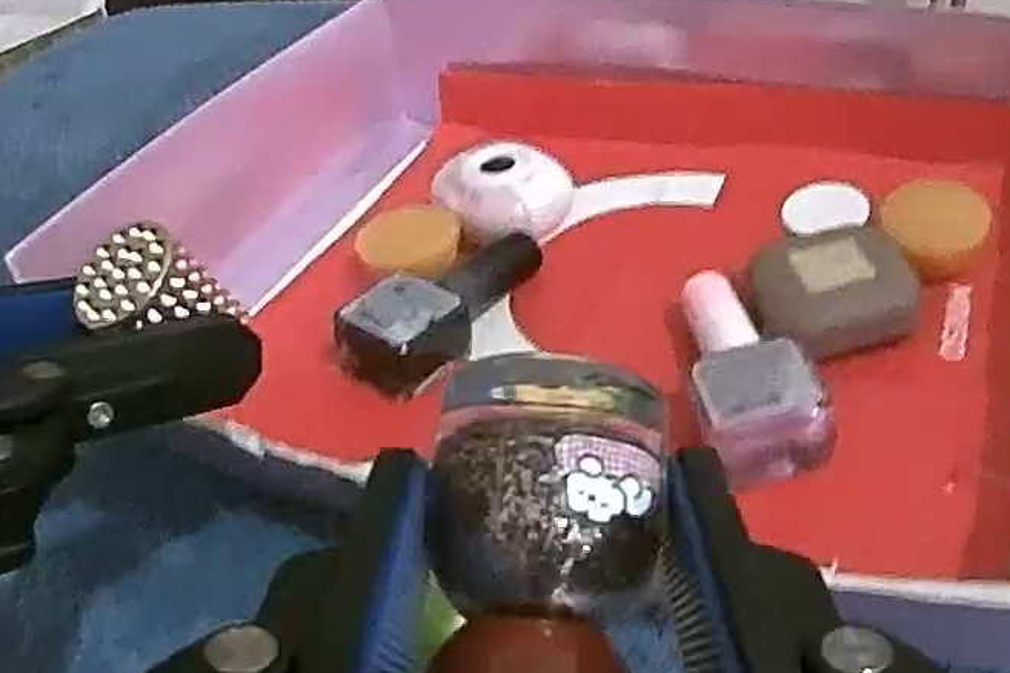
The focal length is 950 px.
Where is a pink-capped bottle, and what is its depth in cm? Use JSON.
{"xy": [757, 392], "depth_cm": 23.7}
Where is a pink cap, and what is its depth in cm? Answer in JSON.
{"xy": [714, 317], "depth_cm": 27.5}
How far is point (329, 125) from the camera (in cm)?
39.8
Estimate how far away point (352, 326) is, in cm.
28.3
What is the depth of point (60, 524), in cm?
25.5
